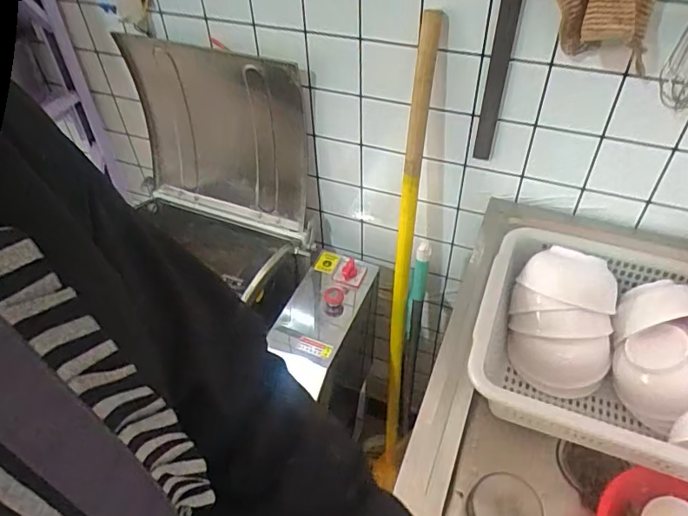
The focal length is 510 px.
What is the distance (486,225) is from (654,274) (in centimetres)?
29.8

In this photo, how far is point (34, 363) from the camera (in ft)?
0.648

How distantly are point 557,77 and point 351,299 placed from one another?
566 mm

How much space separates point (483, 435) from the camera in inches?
32.08

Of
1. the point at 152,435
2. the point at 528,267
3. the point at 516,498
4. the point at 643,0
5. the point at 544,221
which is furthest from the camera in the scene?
the point at 544,221

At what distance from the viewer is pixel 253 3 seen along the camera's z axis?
0.861 meters

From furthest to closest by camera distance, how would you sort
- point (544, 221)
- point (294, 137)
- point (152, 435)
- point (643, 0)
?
point (294, 137) → point (544, 221) → point (643, 0) → point (152, 435)

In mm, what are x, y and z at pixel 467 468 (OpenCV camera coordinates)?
(188, 320, 776)

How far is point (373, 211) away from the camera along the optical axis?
44.86 inches

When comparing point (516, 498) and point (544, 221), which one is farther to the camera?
point (544, 221)

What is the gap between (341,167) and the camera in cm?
108.1

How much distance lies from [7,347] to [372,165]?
90.0 cm

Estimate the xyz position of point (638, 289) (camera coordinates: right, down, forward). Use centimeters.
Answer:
(46.2, 5.0, 80.3)

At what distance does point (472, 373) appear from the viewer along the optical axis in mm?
672

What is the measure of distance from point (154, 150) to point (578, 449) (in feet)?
3.563

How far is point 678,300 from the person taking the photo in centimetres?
74.9

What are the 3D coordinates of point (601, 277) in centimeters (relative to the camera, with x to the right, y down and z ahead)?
(38.2, 2.9, 75.8)

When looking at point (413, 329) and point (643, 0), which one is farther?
point (413, 329)

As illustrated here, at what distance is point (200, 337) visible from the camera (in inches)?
12.92

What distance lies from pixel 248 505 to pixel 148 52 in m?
0.965

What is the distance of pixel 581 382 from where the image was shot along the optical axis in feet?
2.498

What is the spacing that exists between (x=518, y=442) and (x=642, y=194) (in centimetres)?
45.2
